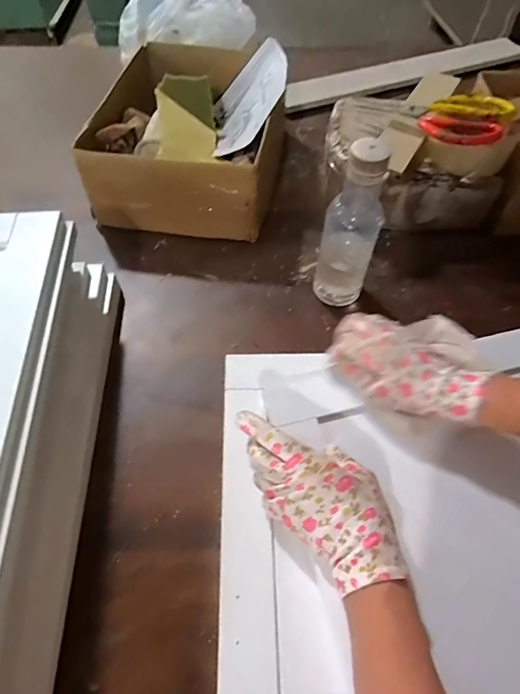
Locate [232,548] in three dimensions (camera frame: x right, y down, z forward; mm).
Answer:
(-25, 181, 382)

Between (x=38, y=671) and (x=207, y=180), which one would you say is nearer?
(x=38, y=671)

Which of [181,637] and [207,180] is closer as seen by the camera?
[181,637]

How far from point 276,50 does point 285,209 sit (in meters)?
0.249

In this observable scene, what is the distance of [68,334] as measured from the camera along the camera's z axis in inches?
18.63

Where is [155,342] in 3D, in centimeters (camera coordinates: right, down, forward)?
(-13.2, -0.6, 53.8)

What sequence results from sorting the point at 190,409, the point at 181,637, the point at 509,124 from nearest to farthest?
the point at 181,637 → the point at 190,409 → the point at 509,124

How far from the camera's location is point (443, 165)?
60.2cm

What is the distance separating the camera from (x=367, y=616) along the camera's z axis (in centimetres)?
30.2

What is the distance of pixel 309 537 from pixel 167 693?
6.86 inches

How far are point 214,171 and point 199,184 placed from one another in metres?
0.027

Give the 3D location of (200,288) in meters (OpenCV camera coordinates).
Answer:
(-0.082, -0.080, 0.585)

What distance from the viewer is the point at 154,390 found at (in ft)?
1.638

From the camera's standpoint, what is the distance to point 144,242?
0.626 m

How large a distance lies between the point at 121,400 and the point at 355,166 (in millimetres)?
353

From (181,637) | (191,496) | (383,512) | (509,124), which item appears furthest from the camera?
(509,124)

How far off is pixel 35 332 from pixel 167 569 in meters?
0.251

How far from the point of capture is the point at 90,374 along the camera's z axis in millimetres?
476

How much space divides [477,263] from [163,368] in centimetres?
45.8

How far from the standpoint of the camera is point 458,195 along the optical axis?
0.581 m

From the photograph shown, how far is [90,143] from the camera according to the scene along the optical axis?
55.7 centimetres

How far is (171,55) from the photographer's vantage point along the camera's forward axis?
2.280ft

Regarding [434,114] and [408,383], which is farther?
[434,114]
